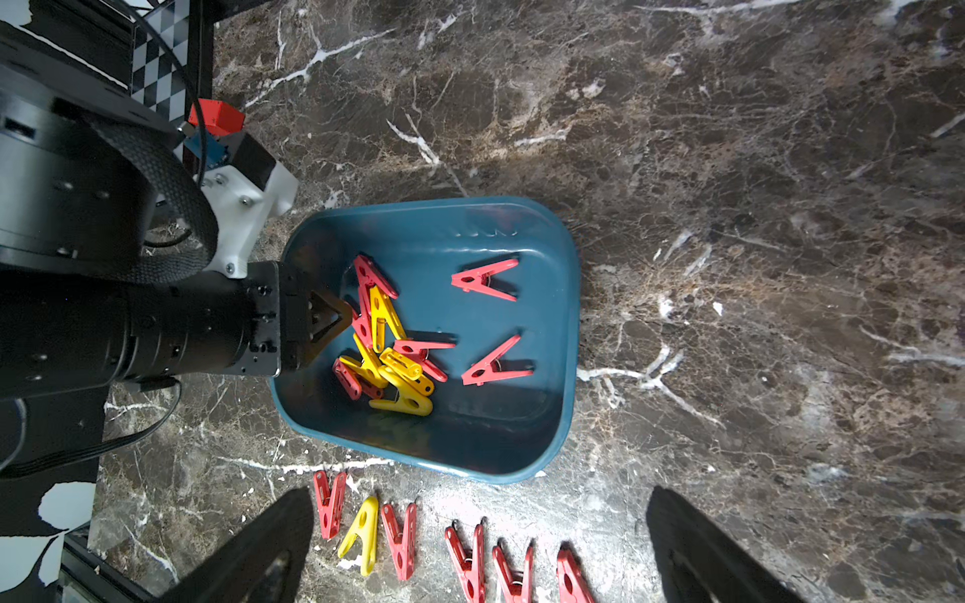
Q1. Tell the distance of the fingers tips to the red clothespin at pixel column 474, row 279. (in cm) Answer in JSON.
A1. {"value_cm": 19.7}

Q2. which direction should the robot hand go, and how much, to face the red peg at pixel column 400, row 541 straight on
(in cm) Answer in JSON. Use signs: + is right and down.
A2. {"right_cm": -6.8, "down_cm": 20.8}

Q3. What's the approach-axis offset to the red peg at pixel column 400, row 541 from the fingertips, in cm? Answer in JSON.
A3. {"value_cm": 11.4}

